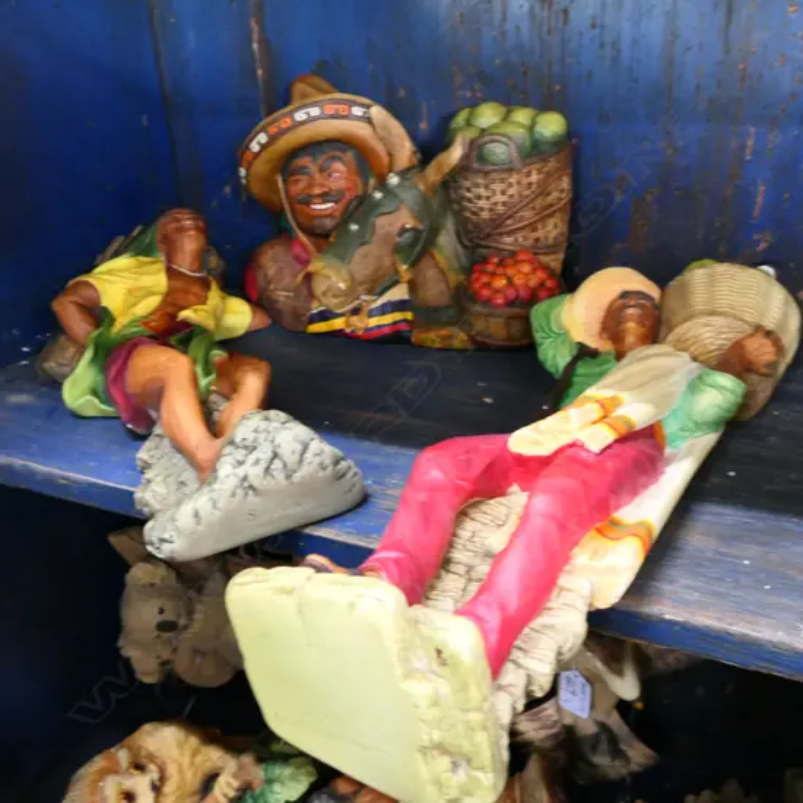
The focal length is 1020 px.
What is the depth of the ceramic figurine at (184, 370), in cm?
69.4
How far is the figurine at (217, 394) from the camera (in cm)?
69.4
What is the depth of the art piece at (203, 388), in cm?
69.4
